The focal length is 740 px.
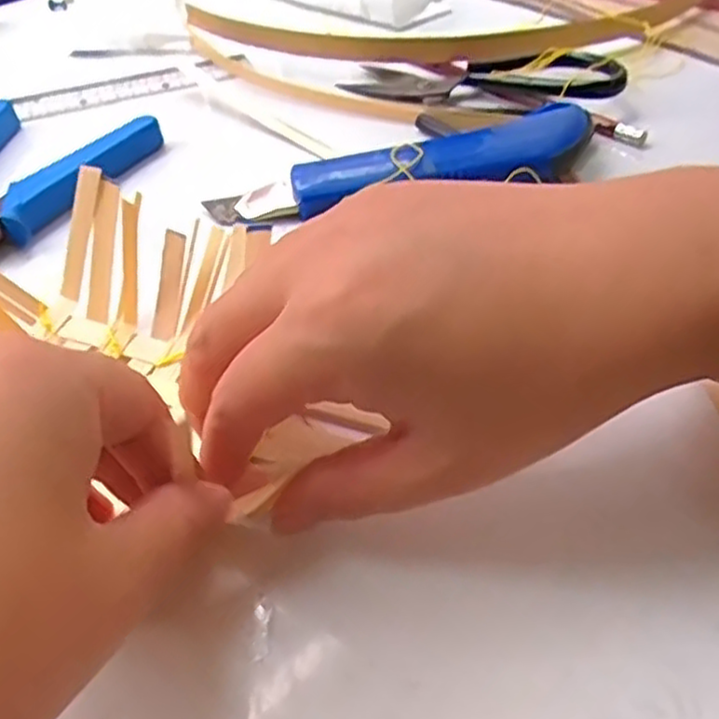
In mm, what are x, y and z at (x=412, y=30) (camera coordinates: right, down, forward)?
(35, -217, 484)

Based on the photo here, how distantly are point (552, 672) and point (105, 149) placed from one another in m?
0.316

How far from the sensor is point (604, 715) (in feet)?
0.577

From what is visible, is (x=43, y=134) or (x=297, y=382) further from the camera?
(x=43, y=134)

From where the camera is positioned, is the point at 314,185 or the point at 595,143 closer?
the point at 314,185

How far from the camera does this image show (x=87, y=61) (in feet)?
1.531

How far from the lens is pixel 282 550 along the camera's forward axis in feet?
0.701

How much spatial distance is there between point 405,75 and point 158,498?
0.326 m

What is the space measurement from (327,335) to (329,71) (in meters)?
0.321

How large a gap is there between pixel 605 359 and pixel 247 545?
0.375 ft

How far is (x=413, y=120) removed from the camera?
0.385 metres

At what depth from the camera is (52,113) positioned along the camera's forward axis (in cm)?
42.2

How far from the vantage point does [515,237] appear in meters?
0.169

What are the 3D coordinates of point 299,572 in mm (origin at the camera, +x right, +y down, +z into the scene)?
(-17, 60, 209)

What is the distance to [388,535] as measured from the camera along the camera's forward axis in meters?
0.215

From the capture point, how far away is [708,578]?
198 mm

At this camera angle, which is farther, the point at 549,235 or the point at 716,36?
the point at 716,36

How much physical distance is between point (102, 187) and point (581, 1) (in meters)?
0.375

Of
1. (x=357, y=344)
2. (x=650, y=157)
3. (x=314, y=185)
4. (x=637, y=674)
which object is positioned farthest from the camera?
(x=650, y=157)

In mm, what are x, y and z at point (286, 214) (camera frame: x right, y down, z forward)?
(-33, -65, 332)

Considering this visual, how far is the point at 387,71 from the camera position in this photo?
43.0cm

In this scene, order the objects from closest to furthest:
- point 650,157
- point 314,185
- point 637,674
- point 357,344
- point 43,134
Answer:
point 357,344
point 637,674
point 314,185
point 650,157
point 43,134

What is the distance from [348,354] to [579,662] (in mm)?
99
